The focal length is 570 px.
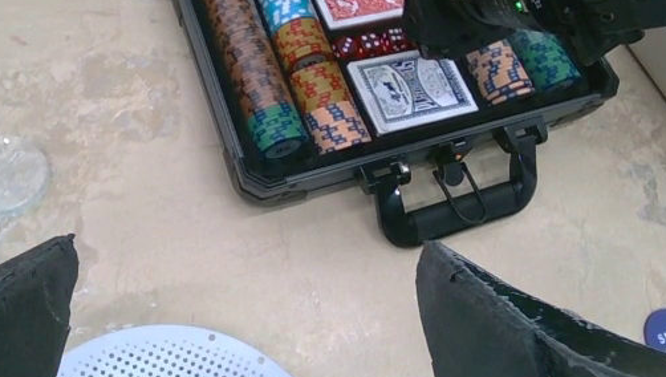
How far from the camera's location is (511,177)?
0.459 meters

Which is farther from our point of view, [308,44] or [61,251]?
[308,44]

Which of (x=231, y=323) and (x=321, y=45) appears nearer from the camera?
(x=231, y=323)

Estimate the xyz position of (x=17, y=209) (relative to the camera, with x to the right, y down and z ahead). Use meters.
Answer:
(-0.217, 0.014, 0.374)

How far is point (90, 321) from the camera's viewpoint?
36.1cm

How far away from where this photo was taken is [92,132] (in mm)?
406

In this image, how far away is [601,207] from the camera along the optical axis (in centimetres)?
49.0

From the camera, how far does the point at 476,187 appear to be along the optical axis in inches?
17.25

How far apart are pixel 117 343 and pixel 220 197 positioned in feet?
0.461

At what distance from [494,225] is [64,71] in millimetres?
355

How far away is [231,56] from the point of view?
41.2cm

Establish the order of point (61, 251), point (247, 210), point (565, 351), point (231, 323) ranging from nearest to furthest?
point (565, 351)
point (61, 251)
point (231, 323)
point (247, 210)

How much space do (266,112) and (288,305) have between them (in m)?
0.135

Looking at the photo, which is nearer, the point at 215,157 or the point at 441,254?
the point at 441,254

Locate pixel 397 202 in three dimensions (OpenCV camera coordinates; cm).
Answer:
(4.4, 0.9, 41.0)

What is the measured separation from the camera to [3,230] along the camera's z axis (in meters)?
0.367

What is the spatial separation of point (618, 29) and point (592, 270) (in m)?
0.272

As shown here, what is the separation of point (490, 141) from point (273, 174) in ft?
0.663

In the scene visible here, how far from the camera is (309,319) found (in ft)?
1.306

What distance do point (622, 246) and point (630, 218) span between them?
0.028m

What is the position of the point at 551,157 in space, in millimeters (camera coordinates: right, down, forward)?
(182, -27, 497)

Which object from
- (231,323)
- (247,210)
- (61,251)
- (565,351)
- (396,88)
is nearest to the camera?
(565,351)

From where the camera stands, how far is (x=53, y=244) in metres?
0.130
